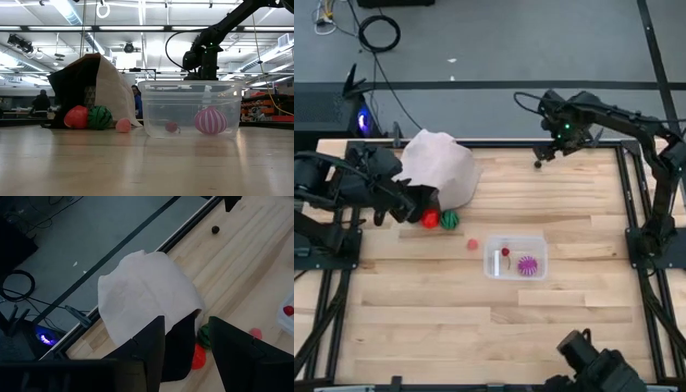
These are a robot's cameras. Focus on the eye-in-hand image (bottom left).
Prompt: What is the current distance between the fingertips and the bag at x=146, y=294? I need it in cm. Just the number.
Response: 18.3

